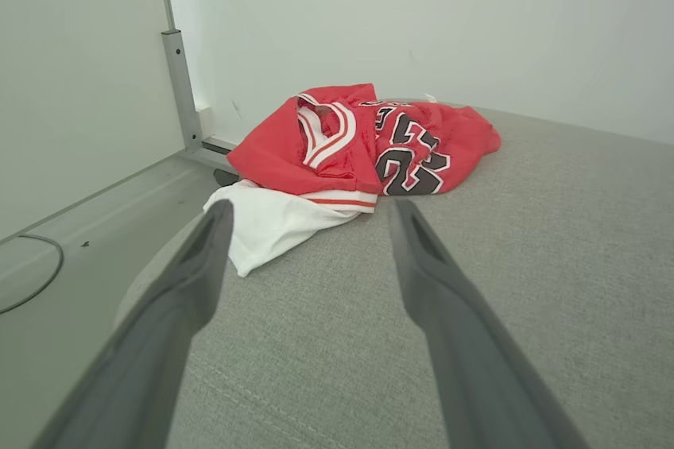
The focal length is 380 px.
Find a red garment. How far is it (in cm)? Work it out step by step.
Location: (346, 146)
Endpoints: (260, 124), (468, 173)
Size in the image = √((468 − 260)² + (173 − 124)²) = 214 px
True size ≈ 21.7 cm
Distance = focal length × true size / size in the image = 380 × 21.7 / 214 = 38.5 cm
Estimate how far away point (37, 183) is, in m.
0.777
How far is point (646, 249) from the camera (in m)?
0.268
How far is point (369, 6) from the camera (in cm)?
73.2
